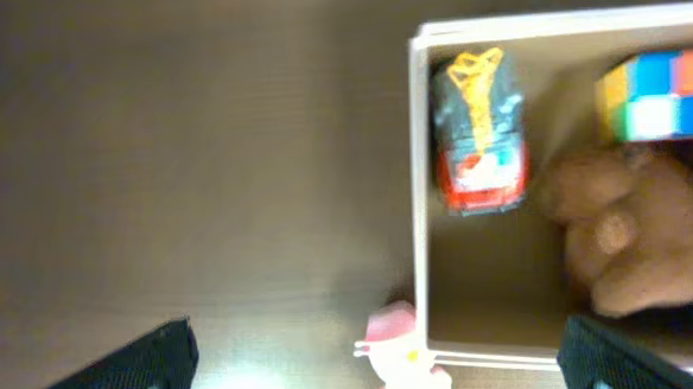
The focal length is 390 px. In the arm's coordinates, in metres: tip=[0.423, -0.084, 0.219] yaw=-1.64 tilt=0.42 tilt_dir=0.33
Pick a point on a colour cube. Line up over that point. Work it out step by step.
Colour cube: at (662, 90)
Spot straight below the gripper: (419, 244)
Offset right in the image ≈ 0.142 m
Offset up in the image ≈ 0.093 m
Image right, in the arm's axes = (cos(yaw), sin(yaw)) = (cos(-1.64), sin(-1.64)) = (-0.069, -0.998)
Image up, in the arm's axes = (-sin(yaw), cos(yaw)) = (0.998, -0.069)
Move = offset right * image right + offset up * image up = 0.142 * (-0.069, -0.998) + 0.093 * (0.998, -0.069) = (0.083, -0.148) m
Target = tip + move = (0.423, -0.084) + (0.083, -0.148) = (0.506, -0.232) m
Distance to move = sqrt(0.083^2 + (-0.148)^2) = 0.170 m
Already lined up (within 0.02 m)? 0.170 >= 0.02, so no
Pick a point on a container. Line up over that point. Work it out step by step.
Container: at (494, 304)
Spot straight below the gripper: (419, 244)
Offset right in the image ≈ 0.053 m
Offset up in the image ≈ -0.062 m
Image right, in the arm's axes = (cos(yaw), sin(yaw)) = (cos(-1.64), sin(-1.64)) = (-0.069, -0.998)
Image up, in the arm's axes = (-sin(yaw), cos(yaw)) = (0.998, -0.069)
Move = offset right * image right + offset up * image up = 0.053 * (-0.069, -0.998) + (-0.062) * (0.998, -0.069) = (-0.066, -0.049) m
Target = tip + move = (0.423, -0.084) + (-0.066, -0.049) = (0.357, -0.133) m
Distance to move = sqrt((-0.066)^2 + (-0.049)^2) = 0.082 m
Already lined up (within 0.02 m)? 0.082 >= 0.02, so no
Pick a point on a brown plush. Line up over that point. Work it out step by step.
Brown plush: at (623, 195)
Spot straight below the gripper: (419, 244)
Offset right in the image ≈ 0.119 m
Offset up in the image ≈ 0.030 m
Image right, in the arm's axes = (cos(yaw), sin(yaw)) = (cos(-1.64), sin(-1.64)) = (-0.069, -0.998)
Image up, in the arm's axes = (-sin(yaw), cos(yaw)) = (0.998, -0.069)
Move = offset right * image right + offset up * image up = 0.119 * (-0.069, -0.998) + 0.030 * (0.998, -0.069) = (0.022, -0.121) m
Target = tip + move = (0.423, -0.084) + (0.022, -0.121) = (0.445, -0.205) m
Distance to move = sqrt(0.022^2 + (-0.121)^2) = 0.123 m
Already lined up (within 0.02 m)? 0.123 >= 0.02, so no
